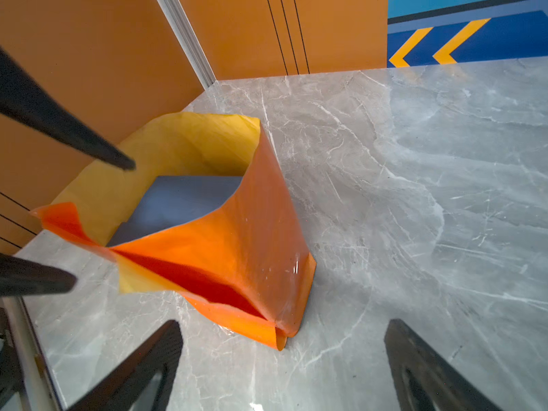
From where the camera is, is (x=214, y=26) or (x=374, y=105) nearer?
(x=374, y=105)

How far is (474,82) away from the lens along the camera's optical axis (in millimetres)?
365

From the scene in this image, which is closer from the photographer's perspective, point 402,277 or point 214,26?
point 402,277

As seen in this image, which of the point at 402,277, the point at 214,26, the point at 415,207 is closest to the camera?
the point at 402,277

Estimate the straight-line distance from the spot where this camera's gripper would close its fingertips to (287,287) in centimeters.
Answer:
10.3

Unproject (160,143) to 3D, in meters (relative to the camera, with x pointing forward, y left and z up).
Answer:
(0.208, 0.100, 0.051)

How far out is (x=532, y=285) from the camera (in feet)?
0.621

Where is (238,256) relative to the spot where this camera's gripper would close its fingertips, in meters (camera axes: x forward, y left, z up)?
(0.034, 0.024, 0.023)

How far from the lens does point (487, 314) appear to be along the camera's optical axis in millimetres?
188

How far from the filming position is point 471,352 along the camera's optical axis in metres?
0.179

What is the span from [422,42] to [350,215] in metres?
0.405

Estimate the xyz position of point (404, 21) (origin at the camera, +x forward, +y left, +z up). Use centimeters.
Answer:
(43.9, -25.9, 34.0)

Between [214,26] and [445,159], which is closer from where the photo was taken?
[445,159]

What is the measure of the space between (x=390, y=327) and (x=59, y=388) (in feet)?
1.286

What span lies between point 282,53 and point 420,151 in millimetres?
486

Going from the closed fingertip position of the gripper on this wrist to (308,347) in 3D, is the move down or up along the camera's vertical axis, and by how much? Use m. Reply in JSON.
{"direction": "down", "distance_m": 0.077}

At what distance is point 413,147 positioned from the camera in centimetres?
32.7

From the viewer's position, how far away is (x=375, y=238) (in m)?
0.263

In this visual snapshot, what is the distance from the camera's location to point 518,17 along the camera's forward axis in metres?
0.354

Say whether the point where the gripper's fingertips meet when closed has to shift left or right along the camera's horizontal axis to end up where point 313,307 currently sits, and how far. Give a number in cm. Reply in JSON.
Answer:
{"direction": "right", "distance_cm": 3.8}

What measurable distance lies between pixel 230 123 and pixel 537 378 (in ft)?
0.927

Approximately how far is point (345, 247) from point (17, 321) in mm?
523

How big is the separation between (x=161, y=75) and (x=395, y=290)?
2.688ft

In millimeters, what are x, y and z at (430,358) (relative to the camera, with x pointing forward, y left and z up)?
(70, -48, -44)

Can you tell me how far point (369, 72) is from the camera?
0.499 m

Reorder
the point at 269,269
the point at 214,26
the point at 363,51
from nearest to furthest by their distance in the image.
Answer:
the point at 269,269
the point at 363,51
the point at 214,26

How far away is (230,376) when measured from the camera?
0.751ft
